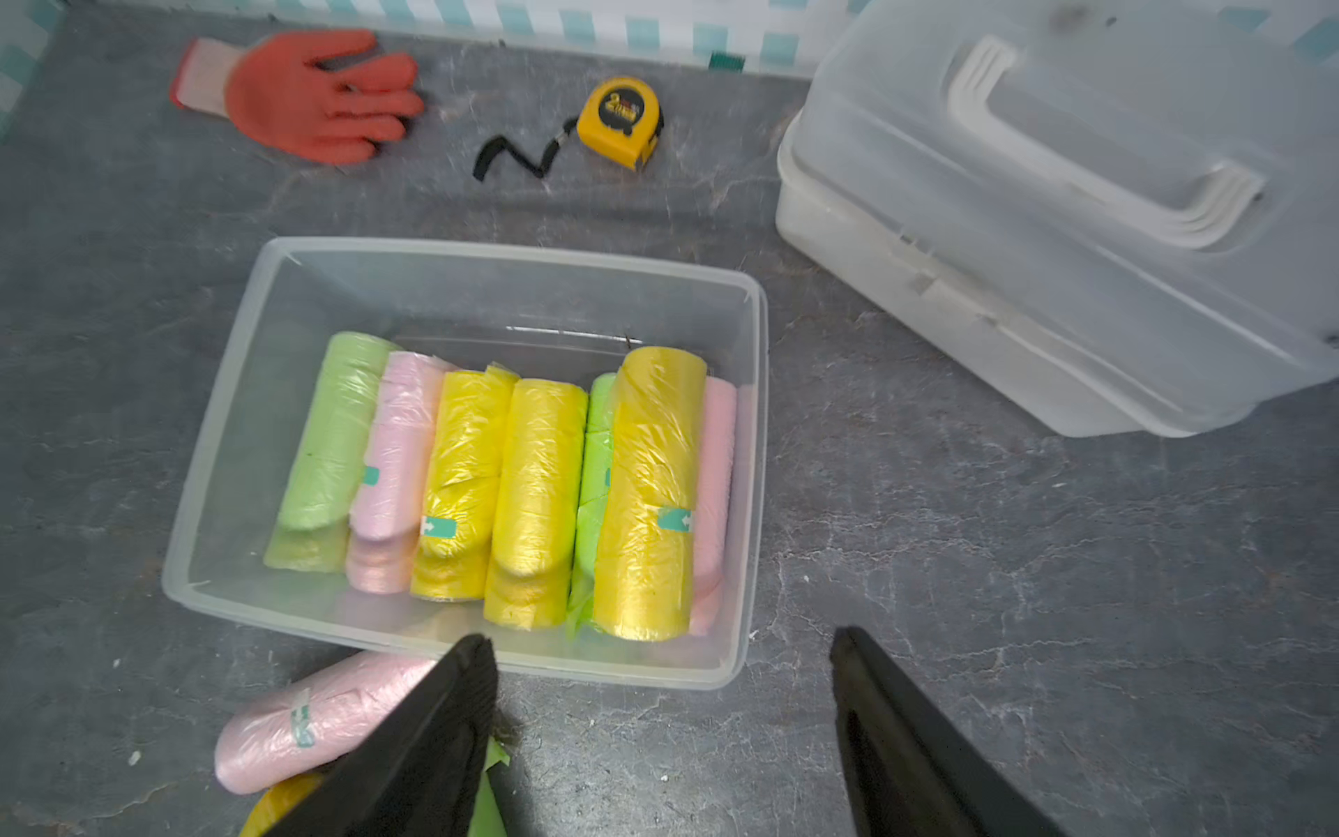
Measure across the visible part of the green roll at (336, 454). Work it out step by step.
True size: about 4.1 cm
Edges: (298, 445), (363, 461)
Size in pixels = sqrt((363 - 298)^2 + (461 - 445)^2) = 67 px
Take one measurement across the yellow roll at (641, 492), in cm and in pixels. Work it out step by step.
True size: about 4.4 cm
Edges: (608, 491), (695, 496)
Size in pixels = sqrt((695 - 608)^2 + (496 - 491)^2) = 87 px
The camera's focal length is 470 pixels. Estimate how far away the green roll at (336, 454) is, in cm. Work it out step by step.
Depth = focal length * true size / size in pixels = 470 * 4.1 / 67 = 28.8 cm
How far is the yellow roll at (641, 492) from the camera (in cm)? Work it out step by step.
Depth = focal length * true size / size in pixels = 470 * 4.4 / 87 = 23.8 cm
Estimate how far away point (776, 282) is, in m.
0.353
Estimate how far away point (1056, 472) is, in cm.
31.2
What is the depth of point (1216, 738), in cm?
27.6
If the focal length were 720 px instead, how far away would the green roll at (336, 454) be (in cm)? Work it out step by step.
Depth = focal length * true size / size in pixels = 720 * 4.1 / 67 = 44.1 cm
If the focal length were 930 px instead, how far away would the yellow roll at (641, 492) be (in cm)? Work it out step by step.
Depth = focal length * true size / size in pixels = 930 * 4.4 / 87 = 47.0 cm
